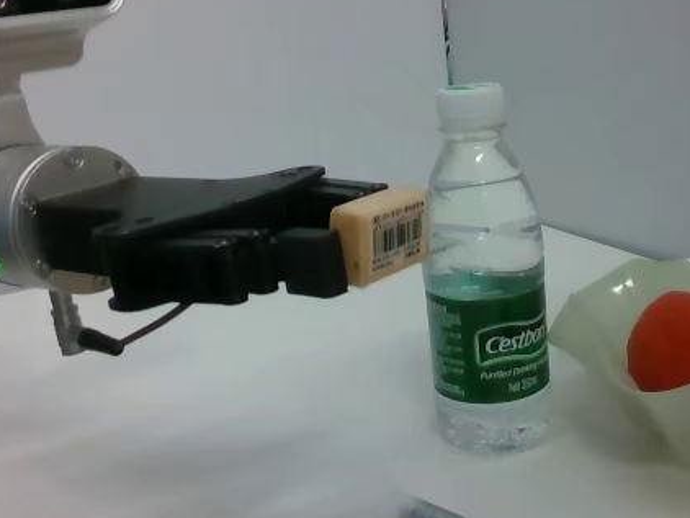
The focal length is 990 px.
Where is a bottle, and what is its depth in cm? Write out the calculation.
Pixel: (484, 267)
Opposite edges: (475, 86), (492, 451)
Size in the image = sqrt((492 - 475)**2 + (451 - 86)**2) = 365 px
Actual size ~ 17.6 cm
Distance from the camera = focal length * actual size / size in the image = 990 * 17.6 / 365 = 47.7 cm
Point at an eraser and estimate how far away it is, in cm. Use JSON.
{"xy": [381, 226], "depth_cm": 33.2}
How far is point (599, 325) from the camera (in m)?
0.530
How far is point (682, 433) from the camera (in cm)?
43.8
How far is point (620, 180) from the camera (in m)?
0.798
